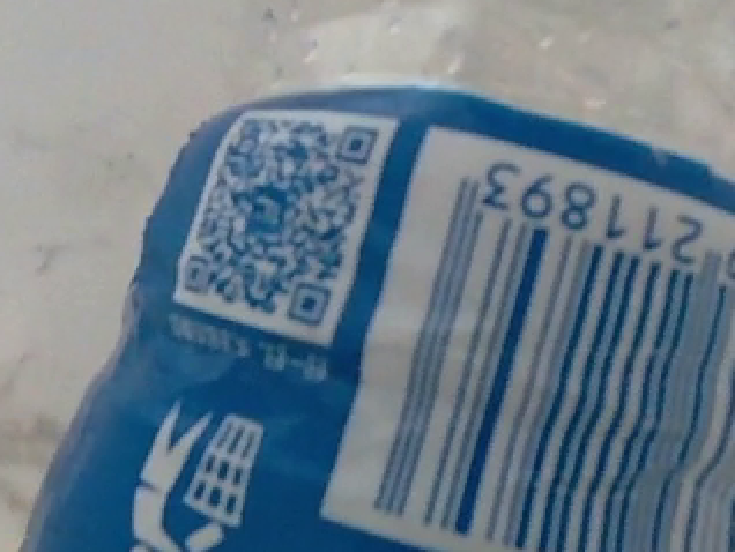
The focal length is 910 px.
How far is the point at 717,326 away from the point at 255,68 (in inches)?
3.64

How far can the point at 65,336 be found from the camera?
0.124 metres

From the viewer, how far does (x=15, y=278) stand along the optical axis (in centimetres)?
12.5

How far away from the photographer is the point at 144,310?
66 millimetres

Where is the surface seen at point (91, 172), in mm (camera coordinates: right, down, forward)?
(-39, -14, 129)

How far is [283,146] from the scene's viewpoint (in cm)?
6.2

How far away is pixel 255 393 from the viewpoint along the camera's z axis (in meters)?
0.058

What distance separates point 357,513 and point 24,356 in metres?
0.083

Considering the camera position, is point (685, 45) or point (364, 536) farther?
point (685, 45)

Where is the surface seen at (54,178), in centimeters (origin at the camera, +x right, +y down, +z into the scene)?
(-4.3, -1.3, 12.8)

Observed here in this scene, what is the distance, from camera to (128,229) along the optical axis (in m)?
0.128

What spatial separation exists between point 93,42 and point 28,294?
3.7 centimetres

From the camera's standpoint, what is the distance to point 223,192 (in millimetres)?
64

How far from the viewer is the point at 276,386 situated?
0.188 ft

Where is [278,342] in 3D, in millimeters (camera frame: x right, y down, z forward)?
(-6, 4, 58)

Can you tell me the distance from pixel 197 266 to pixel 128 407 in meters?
0.011

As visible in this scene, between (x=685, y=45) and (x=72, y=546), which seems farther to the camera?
(x=685, y=45)

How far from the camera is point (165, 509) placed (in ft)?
0.186
